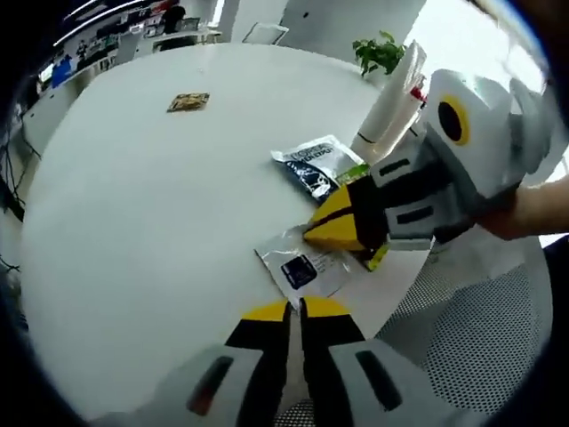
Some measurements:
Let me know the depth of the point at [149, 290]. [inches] about 4.0 inches
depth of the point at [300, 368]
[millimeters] about 100 millimeters
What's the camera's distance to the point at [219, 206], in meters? about 0.155 meters
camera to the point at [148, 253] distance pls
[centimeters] about 11.6 centimeters
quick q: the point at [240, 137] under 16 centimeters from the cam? no
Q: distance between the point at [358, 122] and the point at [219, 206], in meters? about 0.322 meters
